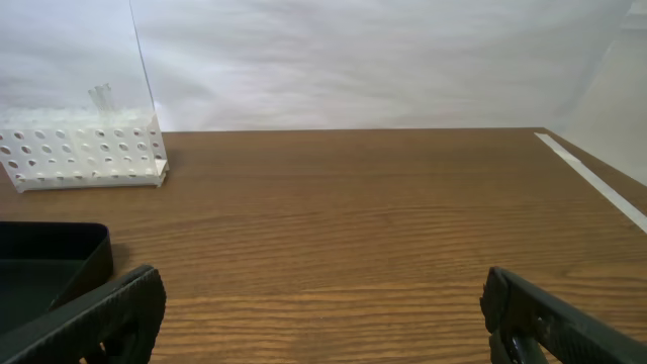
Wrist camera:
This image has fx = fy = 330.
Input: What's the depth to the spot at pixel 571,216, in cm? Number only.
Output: 42.6
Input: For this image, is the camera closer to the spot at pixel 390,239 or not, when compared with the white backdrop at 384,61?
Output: yes
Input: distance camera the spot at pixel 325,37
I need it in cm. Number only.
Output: 54.9
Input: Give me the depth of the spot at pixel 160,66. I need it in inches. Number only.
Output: 21.5
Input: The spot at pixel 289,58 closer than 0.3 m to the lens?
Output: no
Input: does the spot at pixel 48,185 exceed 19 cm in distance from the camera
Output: yes
